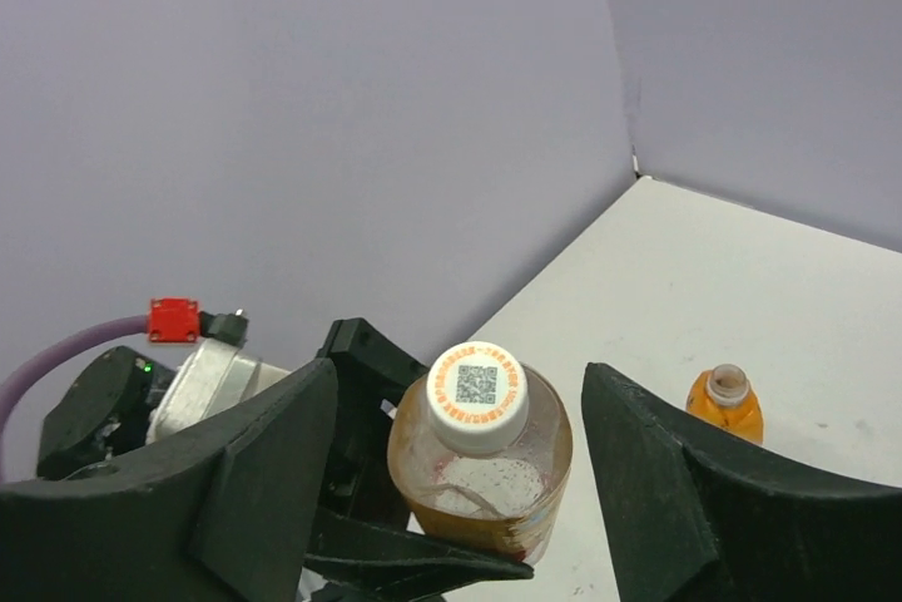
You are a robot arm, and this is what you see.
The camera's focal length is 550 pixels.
If a divider were set up midway between the printed code and the orange bottle at pixel (x=720, y=401), which compartment would the printed code end up in, from the camera's view: right or left?
Answer:
left
Going to the printed code after the orange bottle at pixel (x=720, y=401), would the gripper head left or right?
Answer:
left
With only the camera's flash lighting them and equally reflective surfaces, which should I tell someone will look dimmer, the printed code or the orange bottle at pixel (x=720, y=401)?
Answer:
the orange bottle
